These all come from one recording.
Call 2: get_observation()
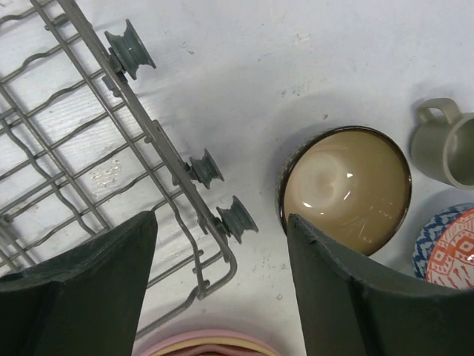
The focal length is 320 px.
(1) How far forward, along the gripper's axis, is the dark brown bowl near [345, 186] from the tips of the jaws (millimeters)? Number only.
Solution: 107
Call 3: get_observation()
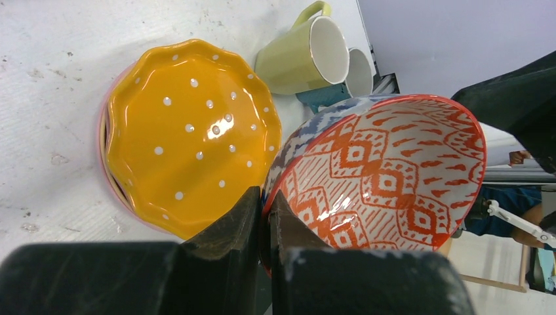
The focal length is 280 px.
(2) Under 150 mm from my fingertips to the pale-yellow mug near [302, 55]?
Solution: No
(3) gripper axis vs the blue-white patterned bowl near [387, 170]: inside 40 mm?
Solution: No
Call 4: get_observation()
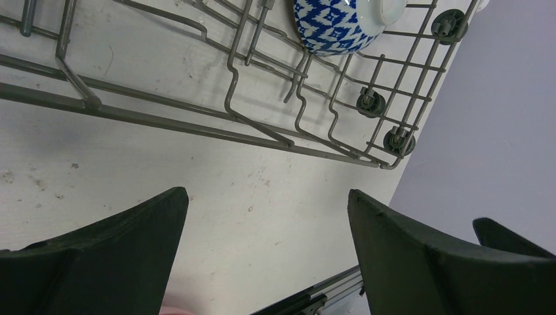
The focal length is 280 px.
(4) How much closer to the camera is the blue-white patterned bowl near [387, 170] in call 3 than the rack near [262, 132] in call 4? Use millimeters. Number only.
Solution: 97
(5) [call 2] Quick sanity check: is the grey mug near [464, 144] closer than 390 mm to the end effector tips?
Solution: Yes
